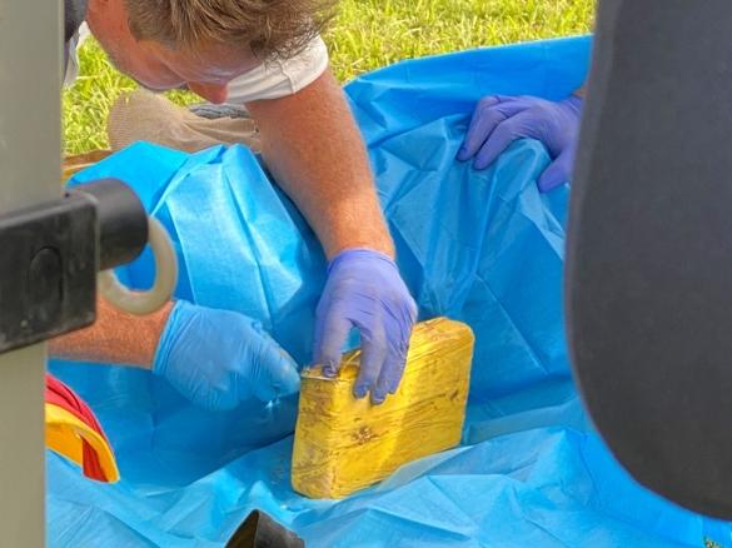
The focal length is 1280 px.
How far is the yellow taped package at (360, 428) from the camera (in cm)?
176.1
